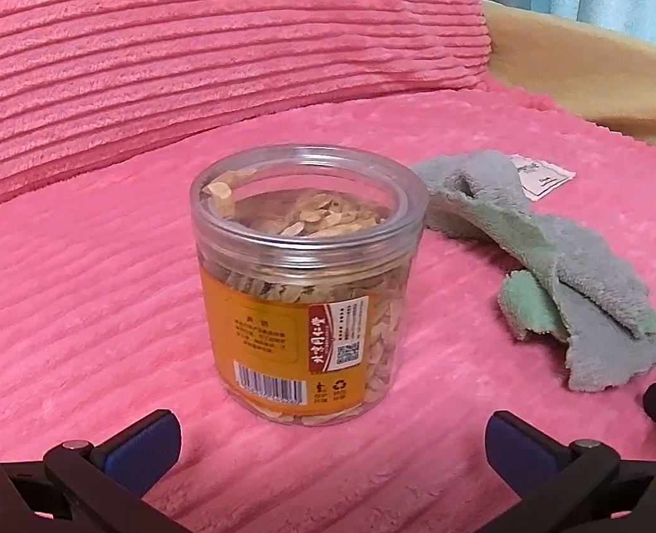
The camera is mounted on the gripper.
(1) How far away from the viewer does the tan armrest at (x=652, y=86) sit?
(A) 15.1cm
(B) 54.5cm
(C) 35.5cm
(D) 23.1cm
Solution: B
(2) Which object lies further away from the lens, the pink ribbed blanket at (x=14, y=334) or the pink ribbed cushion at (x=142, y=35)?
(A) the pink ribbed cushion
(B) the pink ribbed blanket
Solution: A
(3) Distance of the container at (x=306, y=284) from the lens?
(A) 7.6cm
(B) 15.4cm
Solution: B
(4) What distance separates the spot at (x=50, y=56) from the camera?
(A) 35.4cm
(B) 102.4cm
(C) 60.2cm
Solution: A
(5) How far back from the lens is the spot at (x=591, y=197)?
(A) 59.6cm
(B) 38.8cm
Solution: B
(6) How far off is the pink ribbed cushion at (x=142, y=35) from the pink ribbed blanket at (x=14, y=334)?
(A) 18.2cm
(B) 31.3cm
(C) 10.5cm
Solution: B
